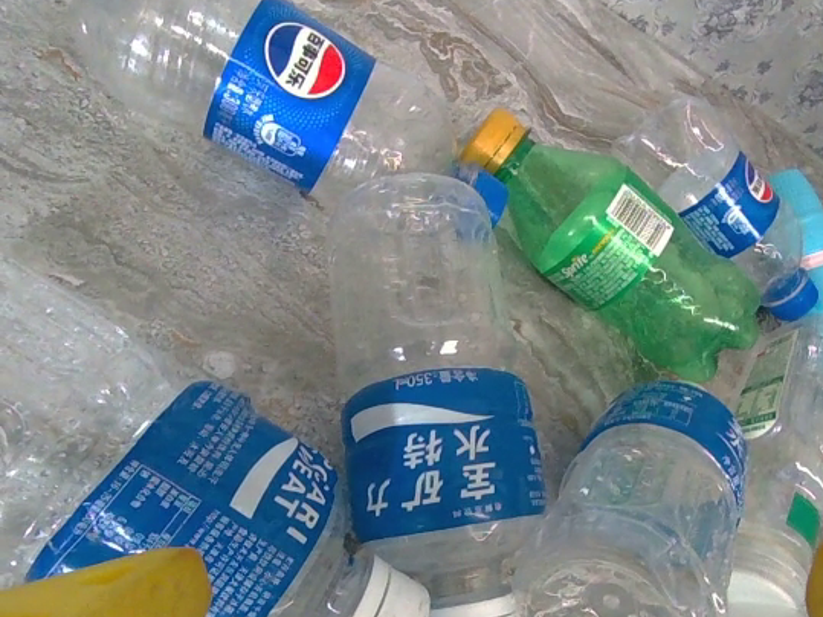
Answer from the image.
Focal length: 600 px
For this photo, is the green bottle located at 596,231 or the Pepsi-labelled bottle located at 229,63 closer to the camera?
the Pepsi-labelled bottle
length the green bottle located at 596,231 please
In cm, please.
around 15.8 centimeters
how wide is the yellow cap located at 500,132, more than 3.7 centimeters? True or false?
false
For my lab report, what is the width of the green bottle located at 596,231? In cm, please.
around 5.9 centimeters
What's the distance from my viewpoint to the yellow cap located at 500,132? In cm, please.
around 25.7 centimeters
